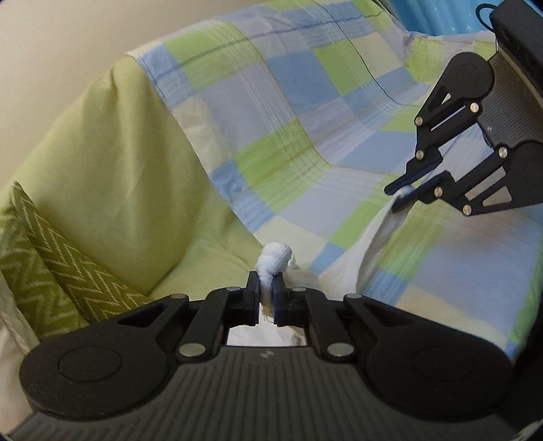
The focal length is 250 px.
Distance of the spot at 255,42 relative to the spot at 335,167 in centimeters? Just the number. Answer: 33.6
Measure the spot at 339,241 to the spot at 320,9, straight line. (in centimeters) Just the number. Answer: 68.9
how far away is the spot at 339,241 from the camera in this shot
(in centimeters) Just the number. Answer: 37.5
